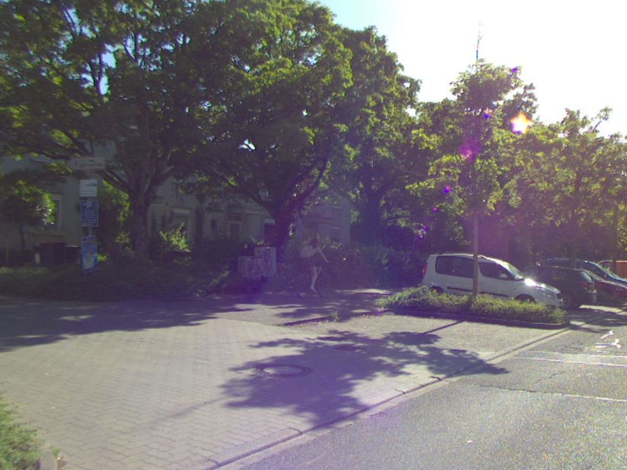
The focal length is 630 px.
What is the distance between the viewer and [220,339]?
9.96 metres

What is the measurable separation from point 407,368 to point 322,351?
1514 millimetres

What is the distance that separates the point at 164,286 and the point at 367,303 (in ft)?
17.2

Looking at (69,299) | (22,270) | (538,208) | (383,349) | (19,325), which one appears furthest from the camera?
(538,208)

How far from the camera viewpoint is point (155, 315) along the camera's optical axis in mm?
12529

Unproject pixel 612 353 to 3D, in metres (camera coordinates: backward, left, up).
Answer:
(-9.76, -4.87, -1.86)

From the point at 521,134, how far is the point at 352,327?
22.2 ft

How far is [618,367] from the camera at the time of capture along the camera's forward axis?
8322 mm

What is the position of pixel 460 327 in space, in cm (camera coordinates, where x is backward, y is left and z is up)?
(-1316, -314, -189)

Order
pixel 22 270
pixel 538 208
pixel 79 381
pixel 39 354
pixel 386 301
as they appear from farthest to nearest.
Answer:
pixel 538 208, pixel 22 270, pixel 386 301, pixel 39 354, pixel 79 381

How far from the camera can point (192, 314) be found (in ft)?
43.2

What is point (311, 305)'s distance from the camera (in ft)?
52.7

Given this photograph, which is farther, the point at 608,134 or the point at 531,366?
the point at 608,134

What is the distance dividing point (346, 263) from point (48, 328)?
1466cm

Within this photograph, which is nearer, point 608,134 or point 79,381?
point 79,381

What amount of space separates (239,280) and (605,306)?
12.9 meters

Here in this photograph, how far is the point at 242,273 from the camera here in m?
20.0

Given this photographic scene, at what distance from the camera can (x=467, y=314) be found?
1506 centimetres

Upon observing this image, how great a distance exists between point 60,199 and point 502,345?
69.5ft

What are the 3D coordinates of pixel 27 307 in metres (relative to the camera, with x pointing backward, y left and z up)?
(-13.13, 5.51, -1.37)

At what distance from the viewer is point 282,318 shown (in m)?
12.9

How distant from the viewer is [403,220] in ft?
180

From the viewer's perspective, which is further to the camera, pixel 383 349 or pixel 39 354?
pixel 383 349
